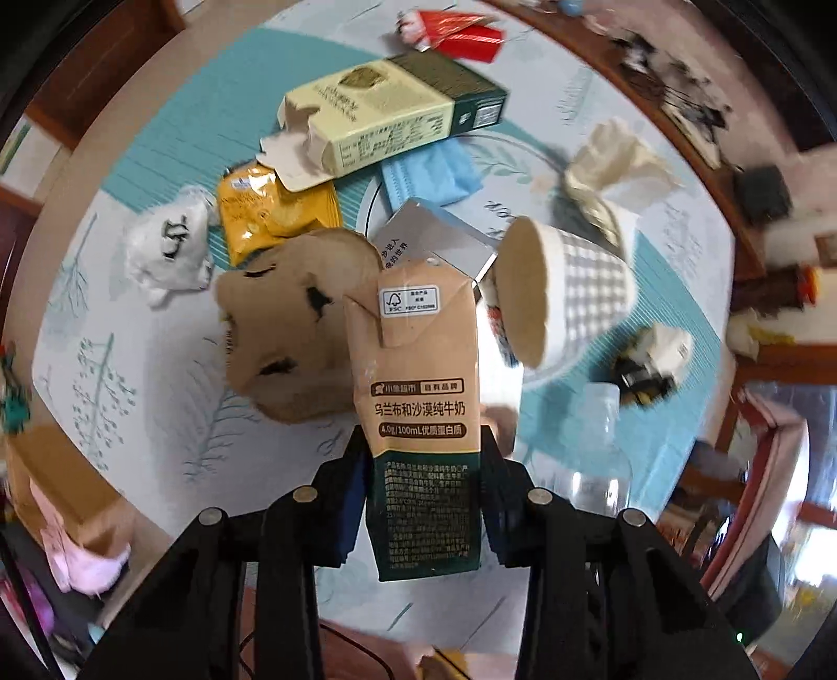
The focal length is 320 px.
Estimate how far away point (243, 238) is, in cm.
15.6
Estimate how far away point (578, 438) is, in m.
0.21
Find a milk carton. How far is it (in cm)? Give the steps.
Position in the image: (419, 419)
Endpoints: (361, 424), (478, 413)
Span in the image = sqrt((478 - 361)**2 + (424 - 413)**2) = 118 px
Real span ~ 3.5 cm
Distance = focal length * real span / span in the image = 320 * 3.5 / 118 = 9.5 cm
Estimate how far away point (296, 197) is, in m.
0.17
